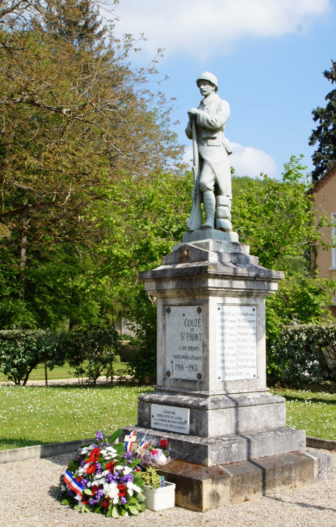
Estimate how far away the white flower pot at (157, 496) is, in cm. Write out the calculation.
Edges: (143, 493), (174, 493)
True span ≈ 30.1 cm
Span in the image = 174 - 143 = 31 px
Focal length ≈ 570 px
Distance from the camera = focal length · true span / span in the image = 570 · 30.1 / 31 = 553.5 cm
